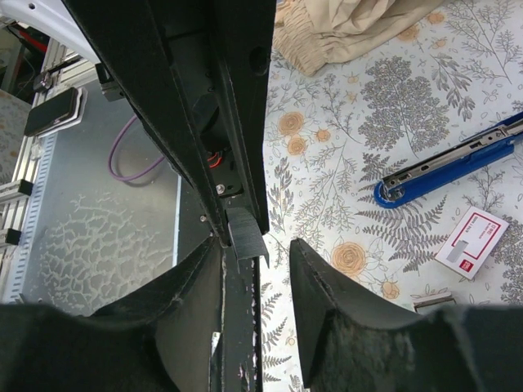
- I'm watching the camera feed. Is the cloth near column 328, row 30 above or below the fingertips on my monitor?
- above
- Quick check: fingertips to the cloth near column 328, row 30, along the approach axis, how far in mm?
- 415 millimetres
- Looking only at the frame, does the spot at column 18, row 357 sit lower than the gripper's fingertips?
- yes
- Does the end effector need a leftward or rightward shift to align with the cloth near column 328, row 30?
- right
